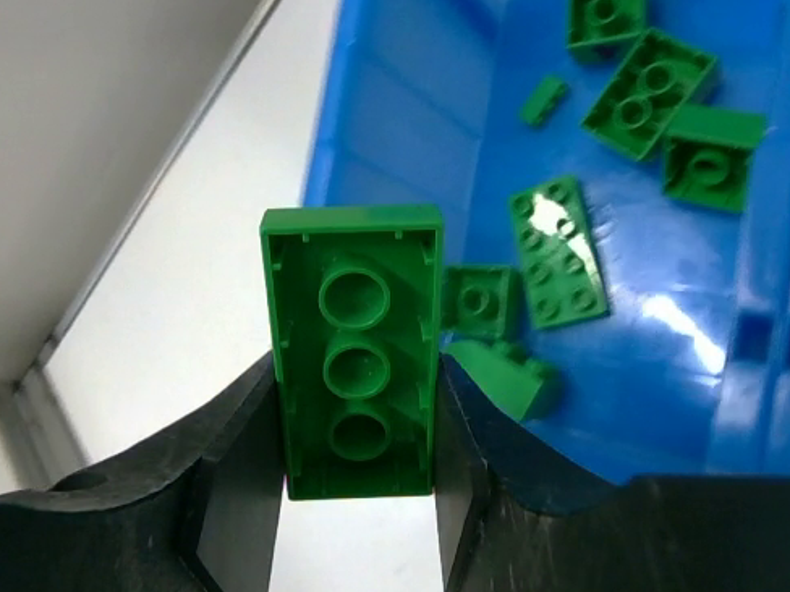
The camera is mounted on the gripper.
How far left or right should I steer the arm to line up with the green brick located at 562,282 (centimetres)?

Right by 8.1 centimetres.

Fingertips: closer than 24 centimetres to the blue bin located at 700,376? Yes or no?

Yes.

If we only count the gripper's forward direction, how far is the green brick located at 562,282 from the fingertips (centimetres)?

9.7 centimetres.

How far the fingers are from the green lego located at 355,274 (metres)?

0.035 metres.

